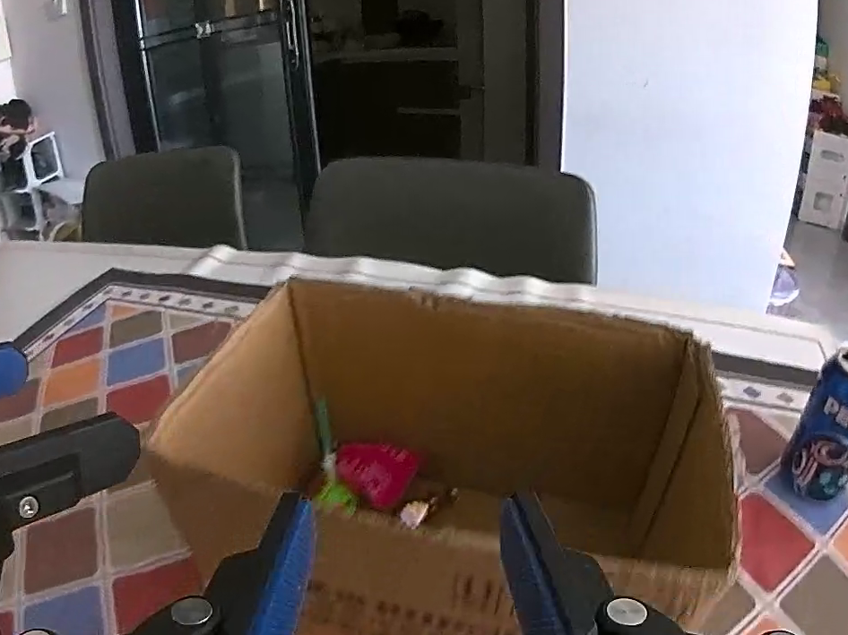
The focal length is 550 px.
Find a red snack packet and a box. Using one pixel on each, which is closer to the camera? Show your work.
Red snack packet: pixel (376, 470), depth ≈ 33.5 cm
Box: pixel (601, 414), depth ≈ 29.4 cm
Compare the depths: 29.4 < 33.5
Closer to the camera: box
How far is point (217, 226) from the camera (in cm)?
84.8
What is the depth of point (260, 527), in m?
0.20
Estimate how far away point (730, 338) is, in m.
0.51
